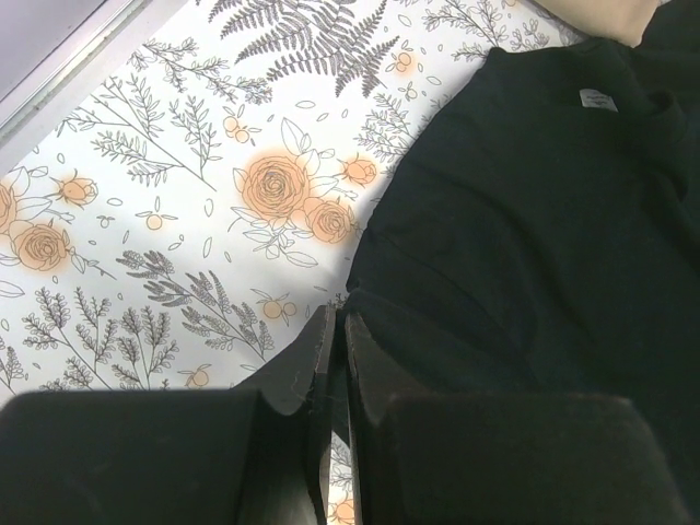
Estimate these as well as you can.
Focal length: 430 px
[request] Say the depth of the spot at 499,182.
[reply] ~281mm
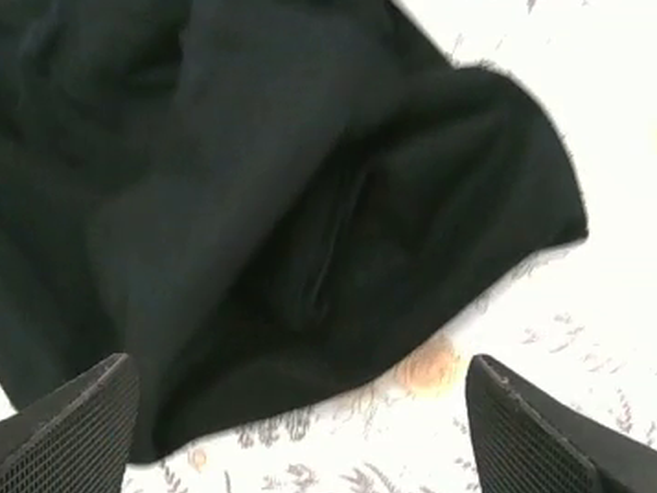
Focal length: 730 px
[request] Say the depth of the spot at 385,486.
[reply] ~327mm
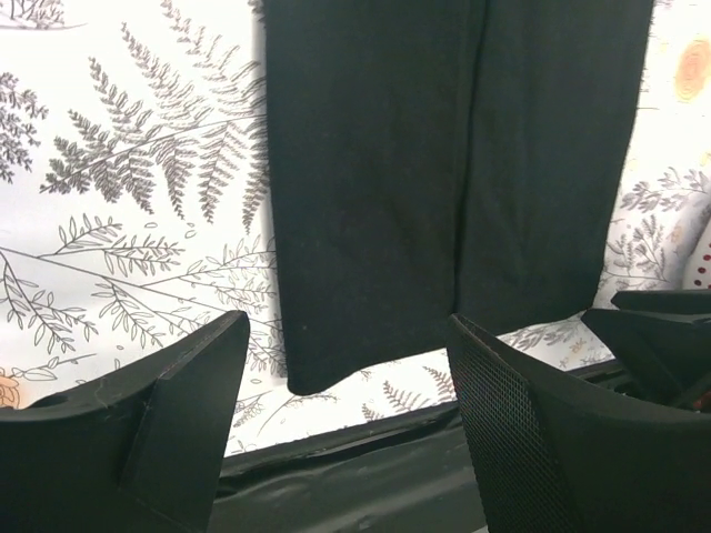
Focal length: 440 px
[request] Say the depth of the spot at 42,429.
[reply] ~53mm
